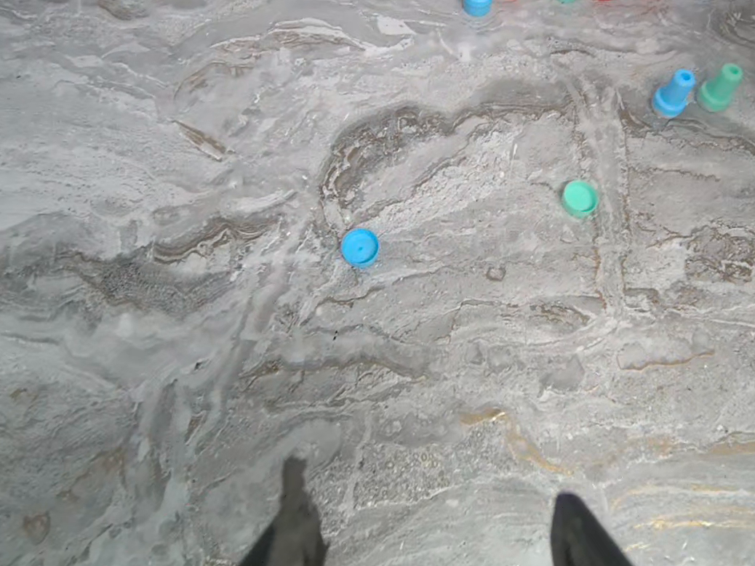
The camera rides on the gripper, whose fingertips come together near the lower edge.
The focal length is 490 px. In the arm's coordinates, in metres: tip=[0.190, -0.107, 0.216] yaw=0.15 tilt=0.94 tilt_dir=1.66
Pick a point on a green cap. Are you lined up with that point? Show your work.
Green cap: pixel (716, 94)
Spot straight below the gripper: (409, 513)
Gap right in the image ≈ 0.245 m
Gap up in the image ≈ 0.286 m
Image right, in the arm's axes = (cos(yaw), sin(yaw)) = (cos(0.15), sin(0.15)) = (0.989, 0.149)
Image up, in the arm's axes = (-sin(yaw), cos(yaw)) = (-0.149, 0.989)
Move = gap right × image right + gap up × image up = 0.245 × (0.989, 0.149) + 0.286 × (-0.149, 0.989) = (0.200, 0.319) m
New position = tip + move = (0.190, -0.107) + (0.200, 0.319) = (0.390, 0.212) m
Length of the move = √(0.200² + 0.319²) = 0.377 m
Lined up (within 0.02 m)? 0.377 ≥ 0.02, so no
